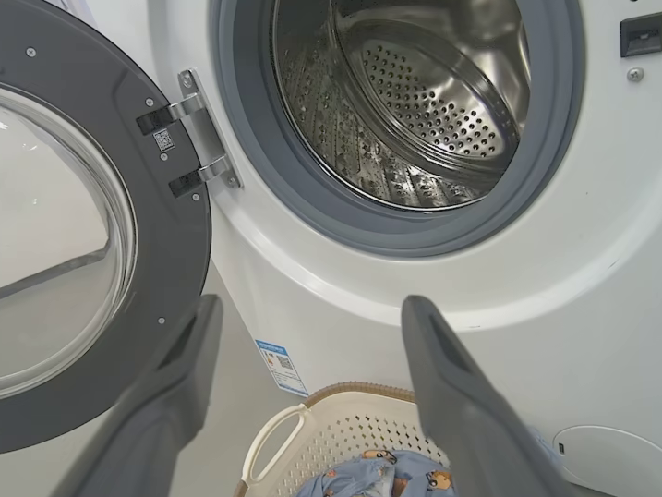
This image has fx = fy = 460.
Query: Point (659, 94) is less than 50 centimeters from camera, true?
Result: Yes.
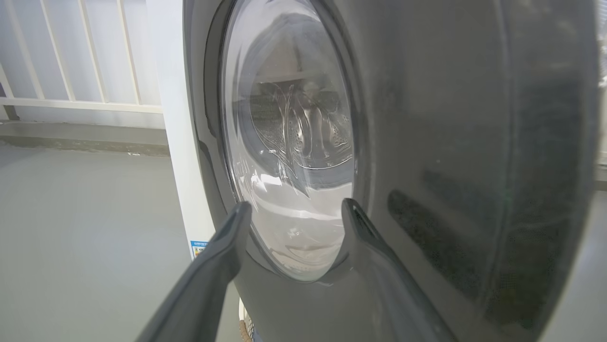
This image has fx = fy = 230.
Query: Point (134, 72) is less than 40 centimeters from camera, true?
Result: No.
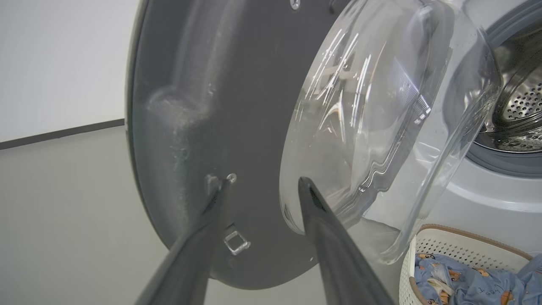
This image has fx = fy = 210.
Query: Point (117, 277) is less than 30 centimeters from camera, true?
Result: No.
